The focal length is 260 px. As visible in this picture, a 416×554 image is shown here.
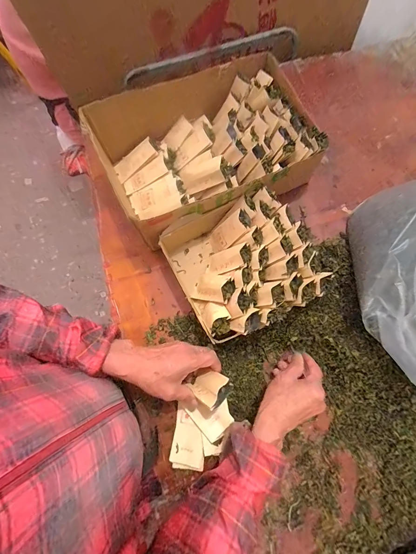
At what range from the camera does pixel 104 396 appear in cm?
34.4

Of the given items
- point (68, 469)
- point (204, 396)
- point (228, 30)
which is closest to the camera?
point (68, 469)

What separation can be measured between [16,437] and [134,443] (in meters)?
0.168

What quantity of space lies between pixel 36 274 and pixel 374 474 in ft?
5.149

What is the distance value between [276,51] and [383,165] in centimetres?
39.4

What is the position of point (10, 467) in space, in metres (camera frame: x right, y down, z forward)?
(-0.155, 0.149, 0.202)

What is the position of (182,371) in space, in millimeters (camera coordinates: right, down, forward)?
(-38, 141, 385)

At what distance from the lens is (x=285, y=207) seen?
0.455m

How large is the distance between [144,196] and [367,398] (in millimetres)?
573

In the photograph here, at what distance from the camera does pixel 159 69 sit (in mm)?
615

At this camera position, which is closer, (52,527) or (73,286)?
(52,527)

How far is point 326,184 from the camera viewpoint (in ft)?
1.883

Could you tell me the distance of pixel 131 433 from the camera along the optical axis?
13.80 inches

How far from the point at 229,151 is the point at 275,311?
1.065ft

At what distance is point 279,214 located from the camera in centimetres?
44.9

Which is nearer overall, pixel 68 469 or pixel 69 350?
pixel 68 469

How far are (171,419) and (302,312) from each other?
0.304 metres

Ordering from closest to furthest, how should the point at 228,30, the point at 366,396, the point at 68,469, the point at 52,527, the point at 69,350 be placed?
the point at 52,527 → the point at 68,469 → the point at 69,350 → the point at 366,396 → the point at 228,30

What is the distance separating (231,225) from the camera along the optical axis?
46.9cm

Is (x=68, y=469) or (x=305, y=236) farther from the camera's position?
(x=305, y=236)

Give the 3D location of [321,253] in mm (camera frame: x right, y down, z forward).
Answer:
(232, -48, 527)

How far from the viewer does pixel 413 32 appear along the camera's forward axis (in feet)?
2.116

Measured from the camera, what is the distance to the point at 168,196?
52.7 centimetres
